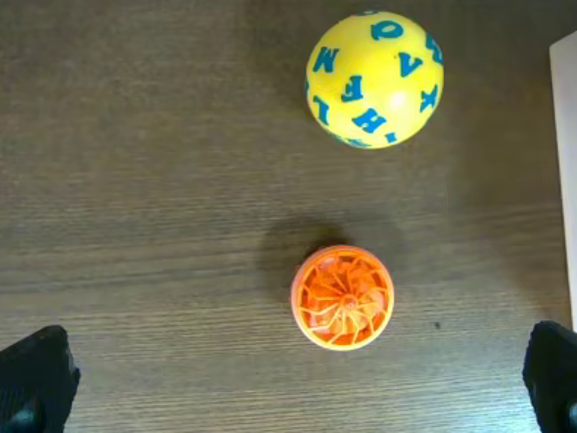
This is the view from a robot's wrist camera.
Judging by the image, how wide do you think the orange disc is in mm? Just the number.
51
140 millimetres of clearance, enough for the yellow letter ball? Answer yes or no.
Yes
